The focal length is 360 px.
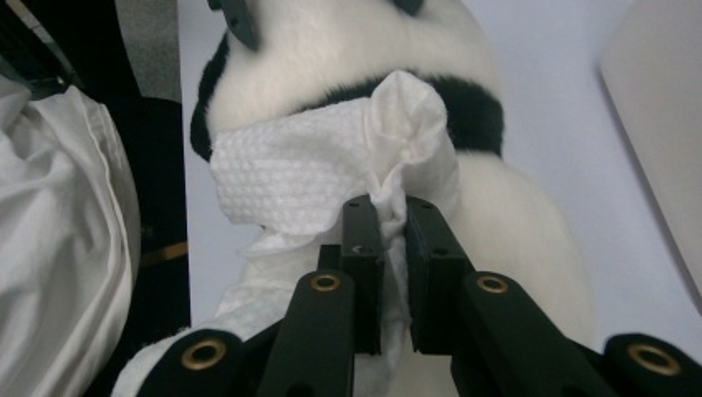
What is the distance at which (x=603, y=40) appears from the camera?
0.32 m

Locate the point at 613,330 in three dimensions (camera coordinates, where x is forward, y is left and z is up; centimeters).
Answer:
(20.1, -14.8, -7.4)

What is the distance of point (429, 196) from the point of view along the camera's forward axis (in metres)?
0.11

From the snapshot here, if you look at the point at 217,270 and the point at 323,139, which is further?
the point at 217,270

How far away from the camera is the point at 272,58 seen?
0.14m

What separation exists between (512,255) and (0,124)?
1.166ft

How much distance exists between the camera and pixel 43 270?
0.766ft

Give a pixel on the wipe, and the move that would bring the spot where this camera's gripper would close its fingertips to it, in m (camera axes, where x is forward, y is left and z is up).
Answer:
(315, 174), offset (-0.010, 0.019, 0.013)

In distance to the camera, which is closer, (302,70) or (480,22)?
(302,70)

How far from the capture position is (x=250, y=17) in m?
0.14

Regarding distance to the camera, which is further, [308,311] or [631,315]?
[631,315]

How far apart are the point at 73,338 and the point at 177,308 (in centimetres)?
7.3

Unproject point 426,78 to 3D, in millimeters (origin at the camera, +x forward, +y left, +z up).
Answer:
(140, -29, 47)

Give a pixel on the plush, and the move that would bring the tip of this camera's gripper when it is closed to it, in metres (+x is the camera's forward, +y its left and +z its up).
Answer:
[331, 42], offset (0.023, 0.016, 0.066)

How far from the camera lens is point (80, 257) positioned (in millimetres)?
254

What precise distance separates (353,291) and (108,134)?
1.120ft

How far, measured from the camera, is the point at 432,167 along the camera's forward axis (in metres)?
0.10

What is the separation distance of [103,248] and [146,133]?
5.33 inches

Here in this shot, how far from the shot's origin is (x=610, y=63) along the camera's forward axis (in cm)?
27.4
